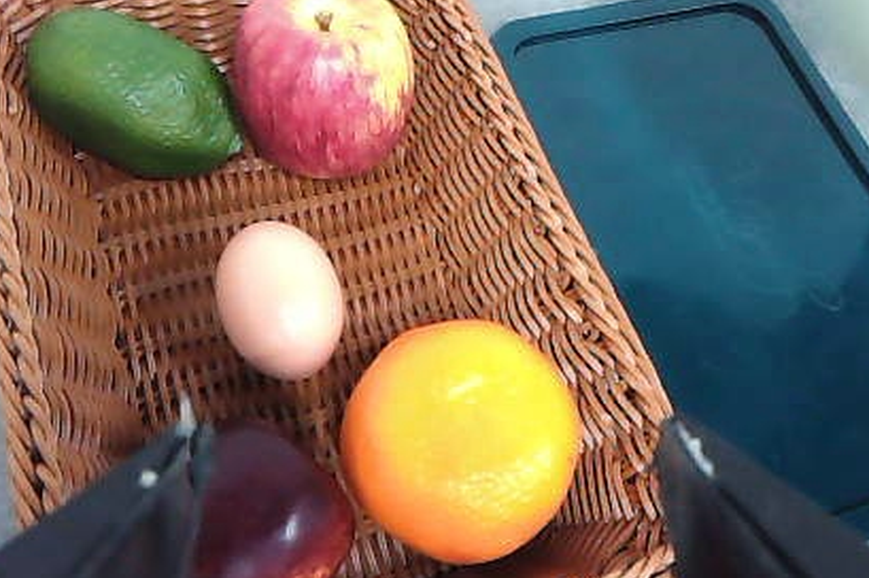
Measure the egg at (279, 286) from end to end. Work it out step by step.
Actual size ≈ 5.7 cm
Edges: (279, 222), (279, 377)
Size in pixels = 377 - 222 = 155 px
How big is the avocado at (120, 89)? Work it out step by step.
Actual size ≈ 8.5 cm
Edges: (27, 45), (240, 146)
Size in pixels = √((240 - 27)² + (146 - 45)²) = 236 px
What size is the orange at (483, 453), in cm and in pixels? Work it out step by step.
Actual size ≈ 7.4 cm
Edges: (364, 374), (560, 505)
Size in pixels = √((560 - 364)² + (505 - 374)²) = 236 px
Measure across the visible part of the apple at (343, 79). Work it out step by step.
Actual size ≈ 6.7 cm
Edges: (232, 79), (411, 79)
Size in pixels = 411 - 232 = 179 px
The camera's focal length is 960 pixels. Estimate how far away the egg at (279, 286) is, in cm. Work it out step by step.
Distance from the camera = focal length · actual size / size in pixels = 960 · 5.7 / 155 = 35.3 cm
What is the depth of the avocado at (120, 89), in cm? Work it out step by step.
Distance from the camera = focal length · actual size / size in pixels = 960 · 8.5 / 236 = 34.6 cm
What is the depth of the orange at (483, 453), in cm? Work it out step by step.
Distance from the camera = focal length · actual size / size in pixels = 960 · 7.4 / 236 = 30.1 cm
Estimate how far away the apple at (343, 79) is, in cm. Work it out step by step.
Distance from the camera = focal length · actual size / size in pixels = 960 · 6.7 / 179 = 35.9 cm
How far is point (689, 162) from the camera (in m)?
0.450
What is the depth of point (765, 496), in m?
0.102
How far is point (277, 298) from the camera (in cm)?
33.0
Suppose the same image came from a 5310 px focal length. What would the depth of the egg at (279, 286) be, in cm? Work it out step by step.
Distance from the camera = focal length · actual size / size in pixels = 5310 · 5.7 / 155 = 195.3 cm
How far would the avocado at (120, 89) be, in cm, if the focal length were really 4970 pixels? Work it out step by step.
Distance from the camera = focal length · actual size / size in pixels = 4970 · 8.5 / 236 = 179.0 cm
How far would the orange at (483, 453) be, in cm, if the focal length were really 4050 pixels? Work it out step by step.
Distance from the camera = focal length · actual size / size in pixels = 4050 · 7.4 / 236 = 127.0 cm
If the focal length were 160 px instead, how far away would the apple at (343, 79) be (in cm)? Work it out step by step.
Distance from the camera = focal length · actual size / size in pixels = 160 · 6.7 / 179 = 6.0 cm
